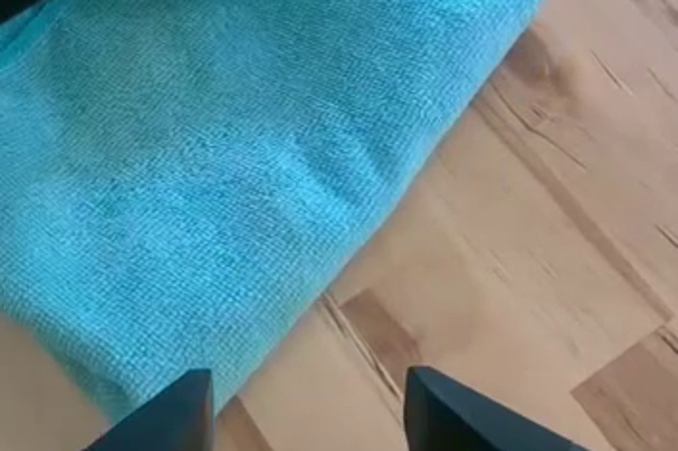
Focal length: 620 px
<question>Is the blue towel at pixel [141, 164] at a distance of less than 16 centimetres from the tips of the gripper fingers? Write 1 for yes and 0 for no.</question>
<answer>1</answer>
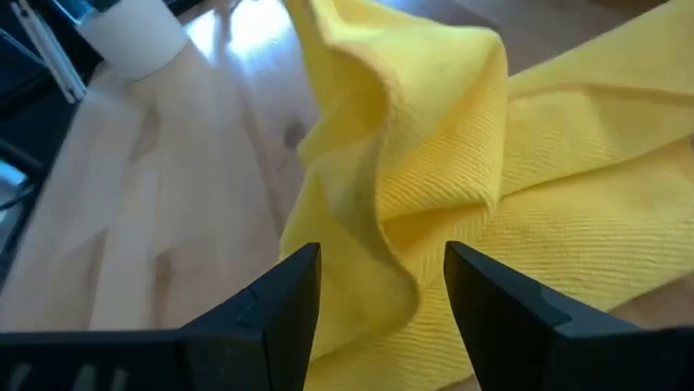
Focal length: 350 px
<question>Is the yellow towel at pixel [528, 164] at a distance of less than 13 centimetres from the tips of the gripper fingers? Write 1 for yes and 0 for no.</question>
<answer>1</answer>
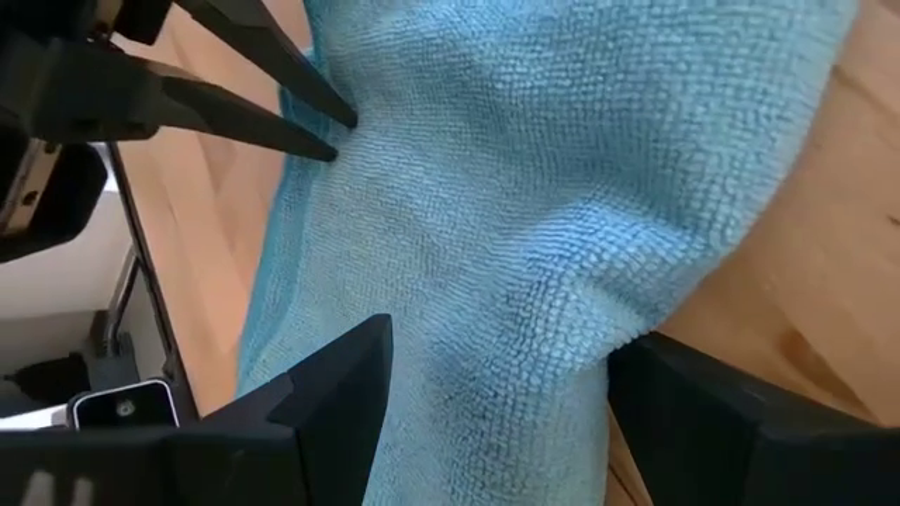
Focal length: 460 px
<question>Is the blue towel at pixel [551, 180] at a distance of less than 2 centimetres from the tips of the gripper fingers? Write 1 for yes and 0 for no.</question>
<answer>0</answer>
